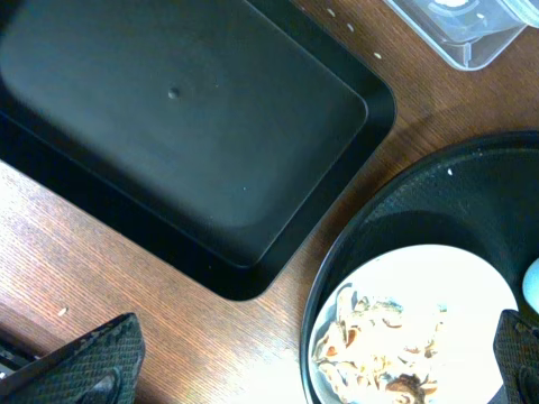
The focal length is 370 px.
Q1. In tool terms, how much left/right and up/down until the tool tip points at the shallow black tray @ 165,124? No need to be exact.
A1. 116 millimeters left / 7 millimeters up.

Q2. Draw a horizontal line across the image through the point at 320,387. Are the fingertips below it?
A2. No.

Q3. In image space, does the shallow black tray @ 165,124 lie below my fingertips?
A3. No.

